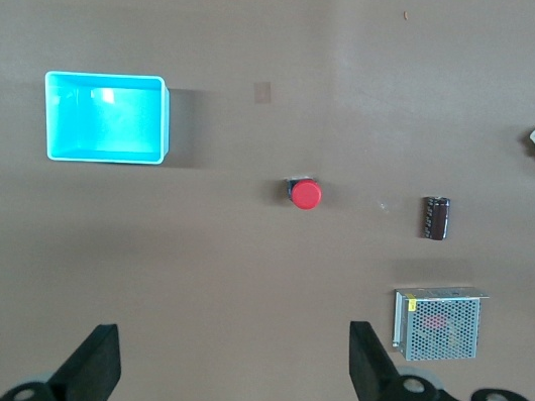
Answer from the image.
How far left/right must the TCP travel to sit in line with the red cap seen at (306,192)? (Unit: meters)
To be in line with the red cap seen at (306,192), the fingertips should slide 0.067 meters right.
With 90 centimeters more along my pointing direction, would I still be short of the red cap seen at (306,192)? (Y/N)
N
